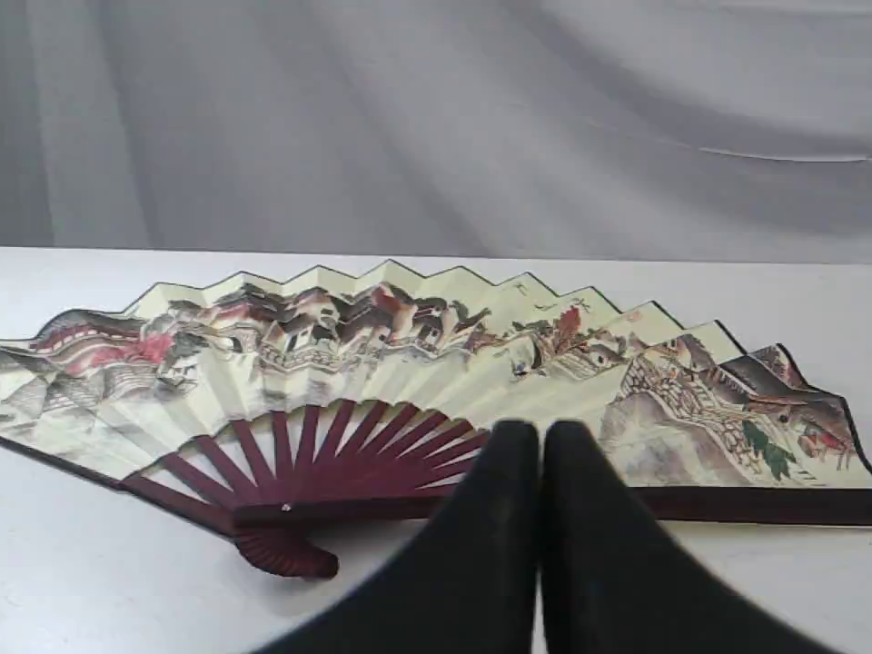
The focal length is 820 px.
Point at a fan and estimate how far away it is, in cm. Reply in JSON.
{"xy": [385, 362], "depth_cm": 52.6}
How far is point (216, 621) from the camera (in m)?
0.354
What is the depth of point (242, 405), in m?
0.488
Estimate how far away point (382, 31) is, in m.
1.409
